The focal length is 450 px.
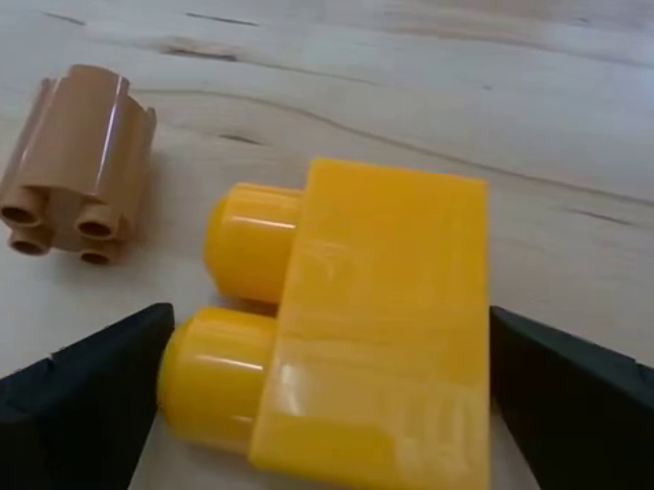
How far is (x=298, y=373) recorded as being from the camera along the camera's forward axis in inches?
2.94

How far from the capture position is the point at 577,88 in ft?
0.512

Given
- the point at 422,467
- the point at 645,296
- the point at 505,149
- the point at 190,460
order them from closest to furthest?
the point at 422,467, the point at 190,460, the point at 645,296, the point at 505,149

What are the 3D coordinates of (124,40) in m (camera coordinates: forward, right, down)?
(0.157, -0.074, -0.075)

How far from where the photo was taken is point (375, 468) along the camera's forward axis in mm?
69

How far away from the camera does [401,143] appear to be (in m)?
0.141

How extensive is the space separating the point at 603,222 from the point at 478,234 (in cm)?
6.3

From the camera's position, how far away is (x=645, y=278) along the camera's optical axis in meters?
0.124

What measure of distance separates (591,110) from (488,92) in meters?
0.033

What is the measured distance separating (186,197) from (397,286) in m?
0.072

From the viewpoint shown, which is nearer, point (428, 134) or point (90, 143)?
point (90, 143)

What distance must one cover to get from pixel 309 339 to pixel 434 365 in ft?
0.070

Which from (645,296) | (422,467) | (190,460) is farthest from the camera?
(645,296)

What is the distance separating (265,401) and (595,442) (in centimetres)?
5.4

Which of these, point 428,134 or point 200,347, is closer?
point 200,347

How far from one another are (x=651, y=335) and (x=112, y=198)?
0.443 ft

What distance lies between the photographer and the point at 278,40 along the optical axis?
0.526 feet

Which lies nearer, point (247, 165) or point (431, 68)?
point (247, 165)

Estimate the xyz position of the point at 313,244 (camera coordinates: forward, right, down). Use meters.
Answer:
(0.087, -0.003, 0.000)

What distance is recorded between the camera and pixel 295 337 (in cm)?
7.8

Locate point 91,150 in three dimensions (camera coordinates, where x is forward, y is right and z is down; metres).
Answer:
(0.102, -0.056, -0.023)

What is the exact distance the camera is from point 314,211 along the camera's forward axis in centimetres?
9.0

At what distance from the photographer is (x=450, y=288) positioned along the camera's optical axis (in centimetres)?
8.4
